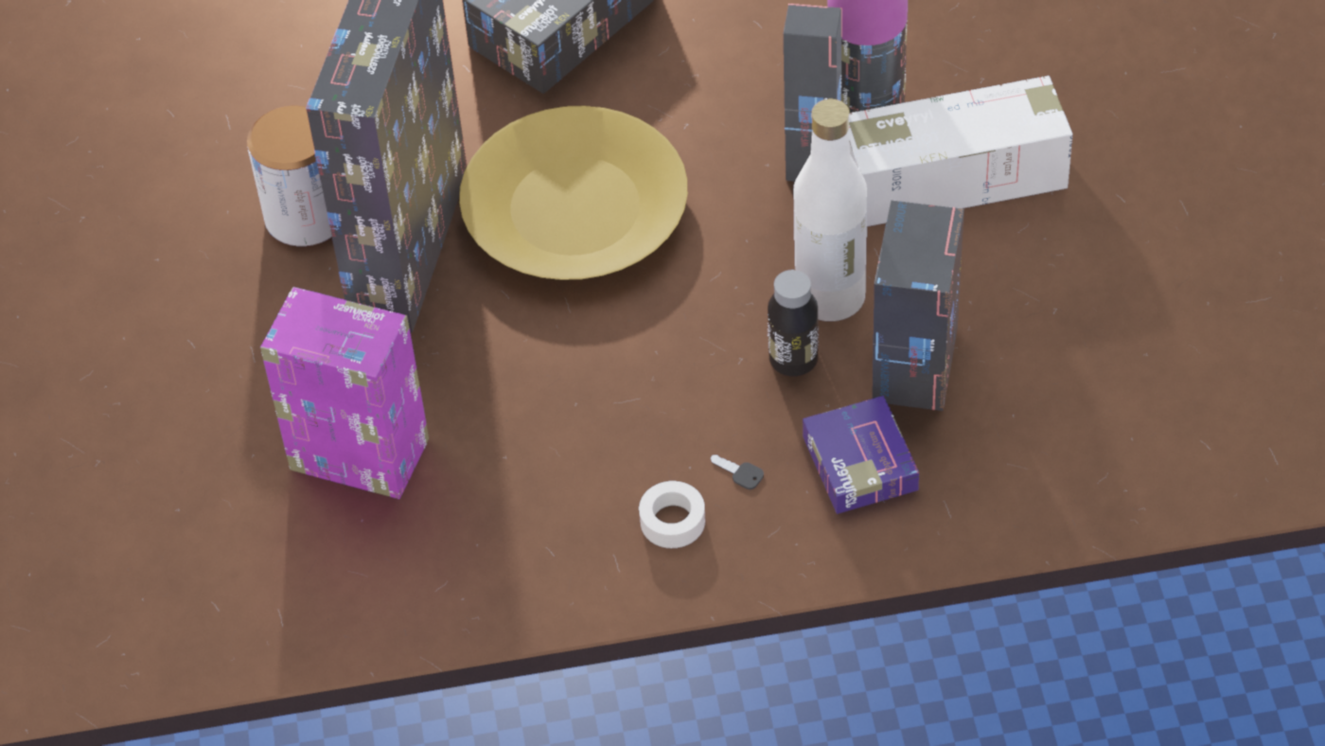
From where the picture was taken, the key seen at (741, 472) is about 2.5 meters away.
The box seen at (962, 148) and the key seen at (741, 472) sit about 0.4 meters from each other.
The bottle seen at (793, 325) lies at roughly 2.5 meters from the camera.
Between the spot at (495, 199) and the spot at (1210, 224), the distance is 0.6 meters.
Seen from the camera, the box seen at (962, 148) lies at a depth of 2.6 meters.
